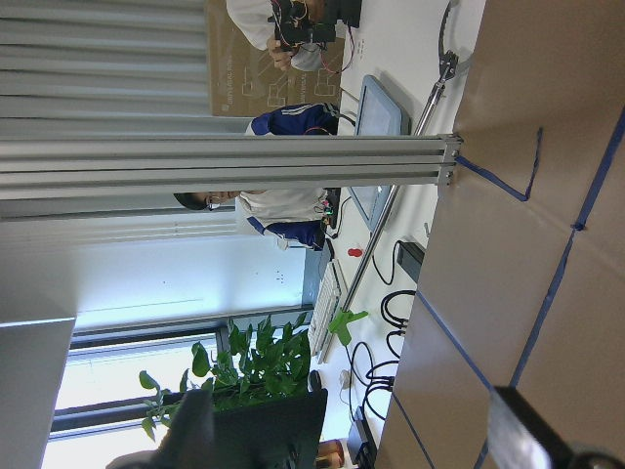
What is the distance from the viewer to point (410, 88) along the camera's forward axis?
876 millimetres

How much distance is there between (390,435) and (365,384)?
0.983 feet

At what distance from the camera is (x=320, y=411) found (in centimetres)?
109.7

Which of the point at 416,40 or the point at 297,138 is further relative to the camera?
the point at 416,40

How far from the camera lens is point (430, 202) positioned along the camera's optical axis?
0.831 metres

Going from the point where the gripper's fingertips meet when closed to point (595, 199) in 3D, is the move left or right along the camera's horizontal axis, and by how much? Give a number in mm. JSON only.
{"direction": "right", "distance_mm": 247}

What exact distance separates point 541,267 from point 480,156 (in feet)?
0.526

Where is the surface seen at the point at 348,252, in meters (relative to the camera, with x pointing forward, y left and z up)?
(1.178, -0.087, -0.047)

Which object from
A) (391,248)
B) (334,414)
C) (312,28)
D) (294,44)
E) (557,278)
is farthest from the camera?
(334,414)

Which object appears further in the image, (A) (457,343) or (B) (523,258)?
(A) (457,343)

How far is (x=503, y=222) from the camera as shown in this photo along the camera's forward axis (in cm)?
54.0

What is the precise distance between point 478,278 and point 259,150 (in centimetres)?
32.6

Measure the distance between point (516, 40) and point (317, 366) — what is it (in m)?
1.356

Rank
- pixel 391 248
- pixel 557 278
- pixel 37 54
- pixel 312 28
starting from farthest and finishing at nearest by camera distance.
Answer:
pixel 37 54 > pixel 312 28 > pixel 391 248 > pixel 557 278

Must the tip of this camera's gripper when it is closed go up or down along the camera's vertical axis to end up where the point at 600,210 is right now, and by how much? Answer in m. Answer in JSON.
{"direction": "up", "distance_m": 0.080}

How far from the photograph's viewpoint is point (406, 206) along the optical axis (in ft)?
3.008

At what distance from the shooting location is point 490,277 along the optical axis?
569mm

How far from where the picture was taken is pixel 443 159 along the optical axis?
0.599 metres

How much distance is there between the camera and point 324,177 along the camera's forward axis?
22.24 inches

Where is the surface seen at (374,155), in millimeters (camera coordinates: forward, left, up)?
(573, -76, 99)

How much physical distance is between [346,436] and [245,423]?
45.8cm

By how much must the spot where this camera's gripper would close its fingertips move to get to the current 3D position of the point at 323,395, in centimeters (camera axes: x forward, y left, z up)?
(90.8, -1.0, -32.0)

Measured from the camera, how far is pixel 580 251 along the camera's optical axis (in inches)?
17.22

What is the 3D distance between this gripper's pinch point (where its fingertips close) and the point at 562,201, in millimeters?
388

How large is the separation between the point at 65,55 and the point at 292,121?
7.189ft

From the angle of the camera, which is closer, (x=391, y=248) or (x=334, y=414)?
(x=391, y=248)

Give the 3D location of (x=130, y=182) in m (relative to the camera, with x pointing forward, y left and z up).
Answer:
(0.503, 0.204, 0.058)
